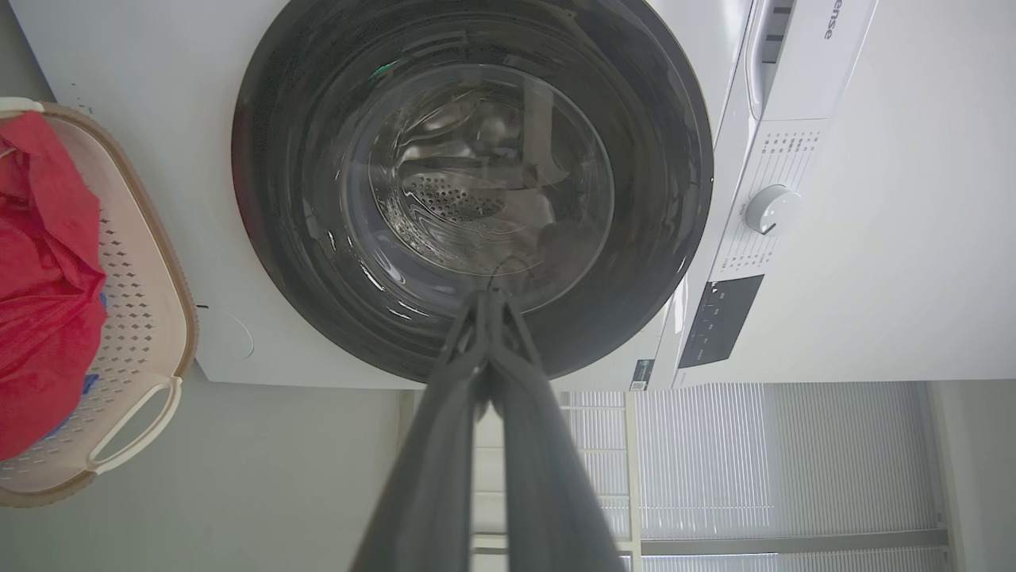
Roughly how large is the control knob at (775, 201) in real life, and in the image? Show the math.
Actual size ≈ 5.7 cm
Edges: (759, 232), (784, 185)
Size in the image = √((784 - 759)² + (232 - 185)²) = 53 px
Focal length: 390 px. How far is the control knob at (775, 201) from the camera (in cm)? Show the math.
Distance = focal length · actual size / size in the image = 390 · 5.7 / 53 = 41.9 cm
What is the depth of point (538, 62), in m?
0.357
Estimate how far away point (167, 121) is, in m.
0.402
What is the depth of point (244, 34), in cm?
35.6
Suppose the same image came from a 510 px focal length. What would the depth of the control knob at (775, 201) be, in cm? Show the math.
Distance = focal length · actual size / size in the image = 510 · 5.7 / 53 = 54.8 cm
